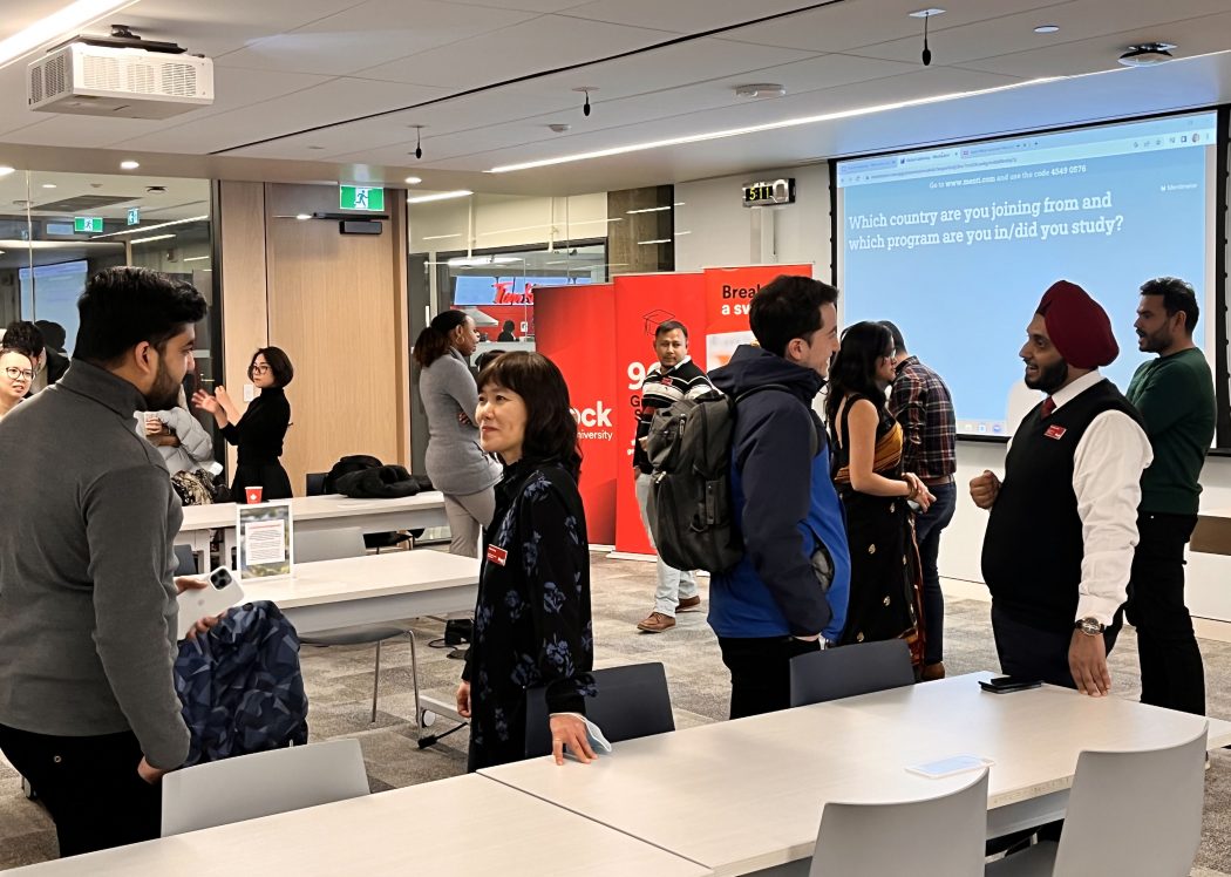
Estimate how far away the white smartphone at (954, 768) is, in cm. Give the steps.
Opposite edges: (914, 774), (989, 759)
Physical span across the line of sight ≈ 15.5 cm
Span in the image = √((989 - 914)² + (774 - 759)²) = 76 px
Focal length ≈ 1340 px
Distance = focal length · physical span / span in the image = 1340 · 15.5 / 76 = 273.3 cm
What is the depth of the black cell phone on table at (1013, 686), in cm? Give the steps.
Opposite edges: (979, 686), (1041, 683)
Physical span across the line of sight ≈ 15.5 cm
Span in the image = √((1041 - 979)² + (686 - 683)²) = 62 px
Distance = focal length · physical span / span in the image = 1340 · 15.5 / 62 = 335.0 cm
